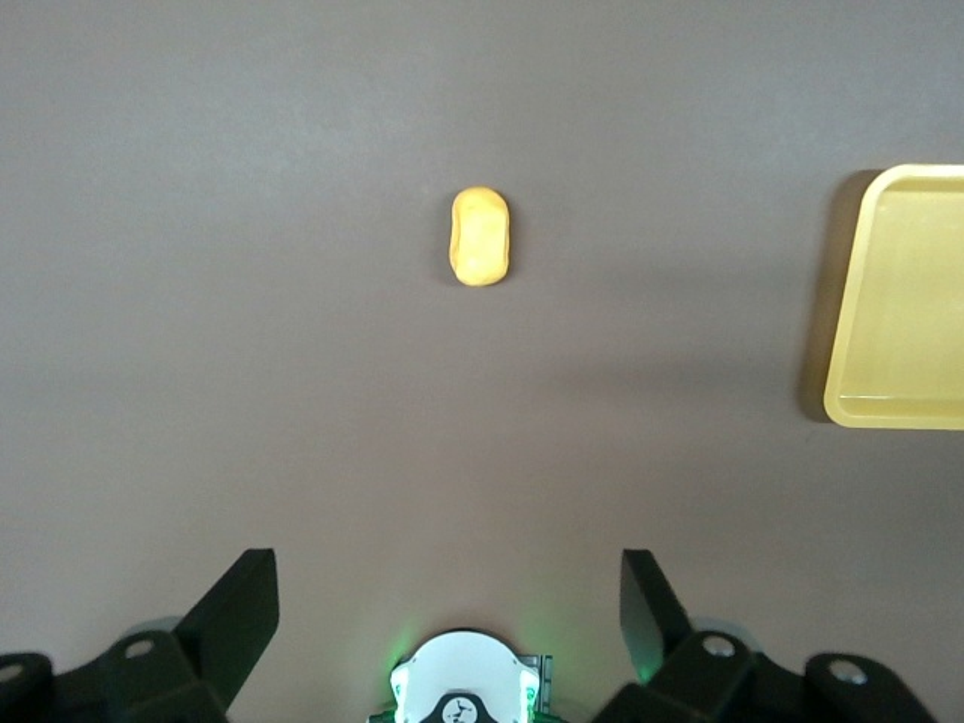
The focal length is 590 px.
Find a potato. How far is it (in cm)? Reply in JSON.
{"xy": [484, 235], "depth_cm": 52.6}
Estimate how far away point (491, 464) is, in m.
0.647
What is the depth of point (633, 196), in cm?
56.8
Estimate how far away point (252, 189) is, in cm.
57.7
